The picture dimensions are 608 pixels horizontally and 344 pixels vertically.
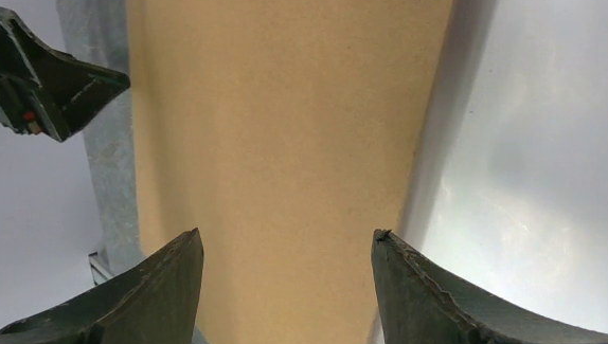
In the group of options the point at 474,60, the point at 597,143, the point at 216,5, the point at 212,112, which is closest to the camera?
the point at 597,143

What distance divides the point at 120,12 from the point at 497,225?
0.35 metres

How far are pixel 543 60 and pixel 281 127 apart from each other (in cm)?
14.5

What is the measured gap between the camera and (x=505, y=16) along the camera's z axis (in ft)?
0.53

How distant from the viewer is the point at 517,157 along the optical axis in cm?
16.9

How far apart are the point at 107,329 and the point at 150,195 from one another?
0.38 metres

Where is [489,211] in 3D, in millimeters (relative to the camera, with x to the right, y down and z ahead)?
(73, 16, 182)

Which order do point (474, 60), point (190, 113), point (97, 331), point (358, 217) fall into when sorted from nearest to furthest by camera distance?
point (97, 331), point (474, 60), point (358, 217), point (190, 113)

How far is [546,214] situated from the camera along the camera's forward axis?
0.17 metres

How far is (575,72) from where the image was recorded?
0.15 meters

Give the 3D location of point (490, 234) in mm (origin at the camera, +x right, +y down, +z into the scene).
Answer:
(74, 25, 183)

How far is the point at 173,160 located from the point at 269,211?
0.13 metres

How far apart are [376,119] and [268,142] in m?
0.08

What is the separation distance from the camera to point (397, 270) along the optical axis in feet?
0.38

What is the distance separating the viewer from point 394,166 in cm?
21.1

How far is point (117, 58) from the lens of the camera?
418 millimetres

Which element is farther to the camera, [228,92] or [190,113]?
[190,113]

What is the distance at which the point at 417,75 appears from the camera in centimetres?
19.2

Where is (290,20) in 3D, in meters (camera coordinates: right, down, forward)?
(-0.007, -0.078, 0.240)

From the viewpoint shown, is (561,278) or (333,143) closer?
(561,278)

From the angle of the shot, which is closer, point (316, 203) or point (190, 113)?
point (316, 203)

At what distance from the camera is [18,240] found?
604mm

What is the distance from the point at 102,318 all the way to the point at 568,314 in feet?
0.53
